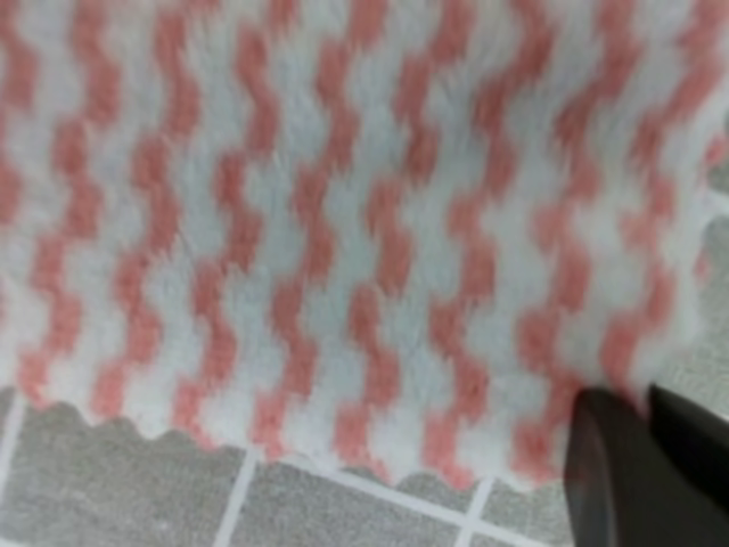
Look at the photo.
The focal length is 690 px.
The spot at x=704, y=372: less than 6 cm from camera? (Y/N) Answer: N
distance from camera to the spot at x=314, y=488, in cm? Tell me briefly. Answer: Around 15.0 cm.
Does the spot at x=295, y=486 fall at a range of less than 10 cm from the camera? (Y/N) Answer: N
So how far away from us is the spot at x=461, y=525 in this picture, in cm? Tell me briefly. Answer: The spot at x=461, y=525 sits about 15.2 cm away.
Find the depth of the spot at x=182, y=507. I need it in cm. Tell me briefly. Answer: Maybe 15.1 cm.
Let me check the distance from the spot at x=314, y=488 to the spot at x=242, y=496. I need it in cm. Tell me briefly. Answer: I'd say 1.6 cm.
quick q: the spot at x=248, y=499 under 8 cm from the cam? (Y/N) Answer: N
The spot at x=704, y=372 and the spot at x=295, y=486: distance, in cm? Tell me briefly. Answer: Best guess: 8.9 cm.
